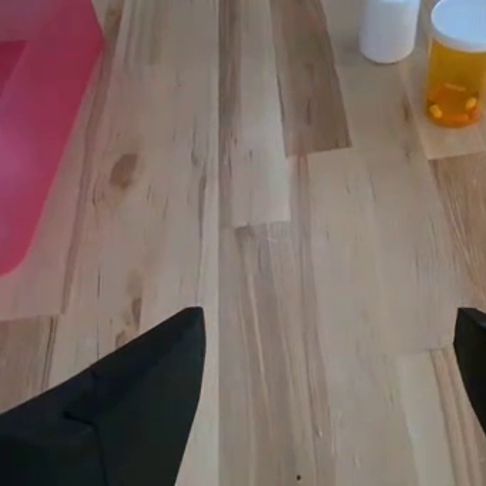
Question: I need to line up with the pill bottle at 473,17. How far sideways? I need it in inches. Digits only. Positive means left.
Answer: -3.5

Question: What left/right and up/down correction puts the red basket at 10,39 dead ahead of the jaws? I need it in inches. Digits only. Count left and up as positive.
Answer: (10.1, 3.4)

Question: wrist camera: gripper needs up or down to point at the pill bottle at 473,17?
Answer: up

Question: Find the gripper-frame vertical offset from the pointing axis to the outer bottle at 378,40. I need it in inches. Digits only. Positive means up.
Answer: 3.0

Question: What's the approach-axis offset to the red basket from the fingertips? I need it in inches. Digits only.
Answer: 13.5

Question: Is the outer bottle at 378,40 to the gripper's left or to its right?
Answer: right

